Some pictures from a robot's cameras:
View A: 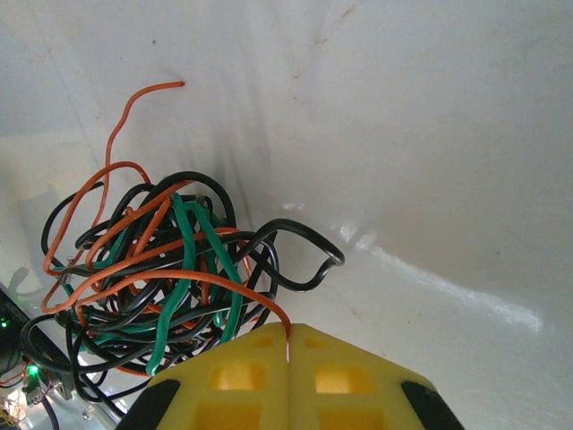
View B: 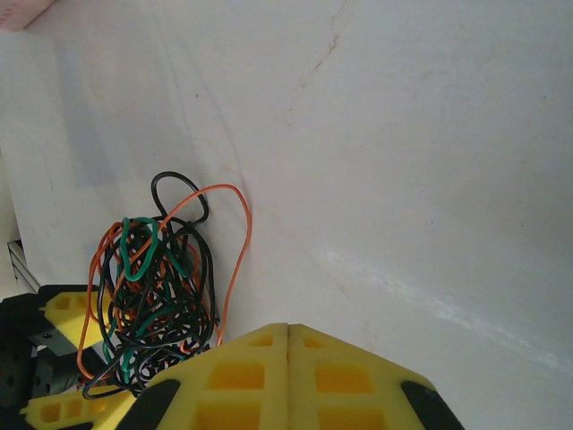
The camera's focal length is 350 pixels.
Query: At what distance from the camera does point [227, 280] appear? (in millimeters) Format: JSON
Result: {"result_mm": 208}
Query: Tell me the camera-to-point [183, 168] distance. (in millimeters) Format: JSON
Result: {"result_mm": 211}
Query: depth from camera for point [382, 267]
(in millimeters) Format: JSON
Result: {"result_mm": 137}
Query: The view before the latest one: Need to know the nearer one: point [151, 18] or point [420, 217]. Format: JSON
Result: {"result": "point [420, 217]"}
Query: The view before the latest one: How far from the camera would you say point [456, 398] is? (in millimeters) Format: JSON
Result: {"result_mm": 110}
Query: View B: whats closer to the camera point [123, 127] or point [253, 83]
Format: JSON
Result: {"result": "point [253, 83]"}
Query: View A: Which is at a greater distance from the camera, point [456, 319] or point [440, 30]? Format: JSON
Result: {"result": "point [456, 319]"}
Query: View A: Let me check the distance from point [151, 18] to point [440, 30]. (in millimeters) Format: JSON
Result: {"result_mm": 101}
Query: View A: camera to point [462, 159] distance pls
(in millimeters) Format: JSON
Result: {"result_mm": 85}
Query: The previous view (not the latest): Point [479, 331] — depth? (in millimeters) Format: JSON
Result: {"result_mm": 98}
